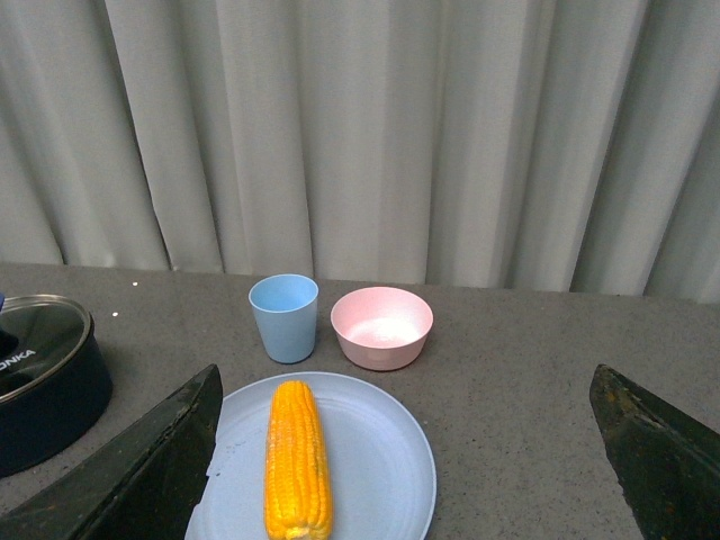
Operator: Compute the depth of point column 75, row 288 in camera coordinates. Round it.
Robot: ~0.66 m
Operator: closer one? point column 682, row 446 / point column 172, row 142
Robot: point column 682, row 446
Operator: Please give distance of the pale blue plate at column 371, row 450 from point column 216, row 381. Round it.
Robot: ~0.34 m
